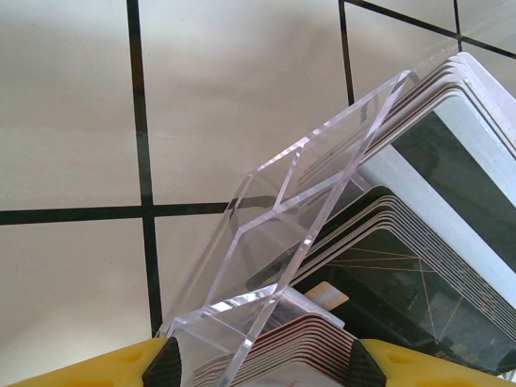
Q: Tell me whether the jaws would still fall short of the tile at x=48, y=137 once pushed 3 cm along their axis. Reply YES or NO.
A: YES
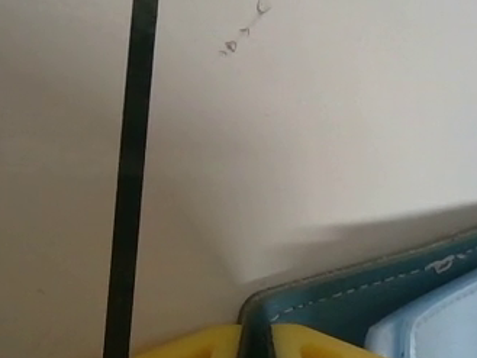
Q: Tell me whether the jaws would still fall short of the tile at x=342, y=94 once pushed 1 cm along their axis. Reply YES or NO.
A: YES
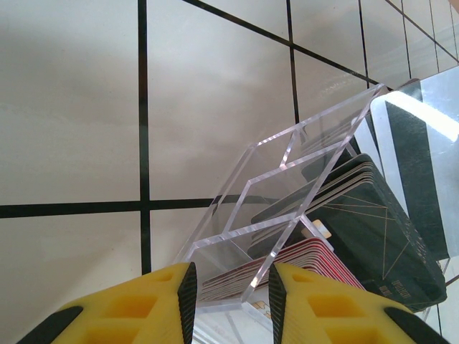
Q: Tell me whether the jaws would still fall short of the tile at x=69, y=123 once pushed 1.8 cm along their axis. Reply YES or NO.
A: YES
